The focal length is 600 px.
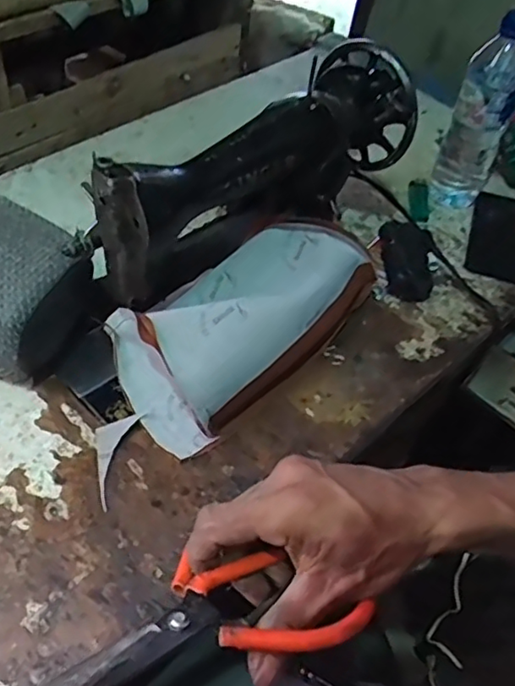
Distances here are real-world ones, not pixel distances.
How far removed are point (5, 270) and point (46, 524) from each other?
21.5cm

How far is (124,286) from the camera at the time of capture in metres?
0.543

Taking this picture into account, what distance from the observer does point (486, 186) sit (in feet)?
2.728

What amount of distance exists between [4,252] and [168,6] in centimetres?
83.9

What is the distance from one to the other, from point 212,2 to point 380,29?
317 millimetres

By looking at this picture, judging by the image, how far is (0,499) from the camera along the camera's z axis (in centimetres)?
48.0

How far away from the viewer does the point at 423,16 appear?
0.982 meters

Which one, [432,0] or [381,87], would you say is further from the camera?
[432,0]

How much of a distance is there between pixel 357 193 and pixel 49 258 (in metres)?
0.446

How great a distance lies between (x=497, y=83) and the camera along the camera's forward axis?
0.692m

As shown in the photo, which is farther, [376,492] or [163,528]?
[163,528]

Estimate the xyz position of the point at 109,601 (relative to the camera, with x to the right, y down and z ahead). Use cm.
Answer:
(-10.9, 19.1, 43.4)

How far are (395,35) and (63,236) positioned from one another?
0.843m

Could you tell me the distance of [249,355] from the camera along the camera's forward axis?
52.0 centimetres

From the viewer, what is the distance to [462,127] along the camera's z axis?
2.329 ft

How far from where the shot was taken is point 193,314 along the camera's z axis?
521 mm

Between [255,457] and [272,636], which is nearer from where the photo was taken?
[272,636]

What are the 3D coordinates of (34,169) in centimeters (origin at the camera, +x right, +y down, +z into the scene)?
(-29.7, -23.1, 78.2)

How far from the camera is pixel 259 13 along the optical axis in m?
1.263

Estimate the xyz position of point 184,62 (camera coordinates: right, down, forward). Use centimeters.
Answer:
(-12.2, -46.8, 99.7)

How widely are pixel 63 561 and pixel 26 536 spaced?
3.9 centimetres

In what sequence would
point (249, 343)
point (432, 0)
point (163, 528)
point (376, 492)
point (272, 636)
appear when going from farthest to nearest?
point (432, 0) → point (249, 343) → point (163, 528) → point (376, 492) → point (272, 636)

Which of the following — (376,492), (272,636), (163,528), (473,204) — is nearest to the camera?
(272,636)
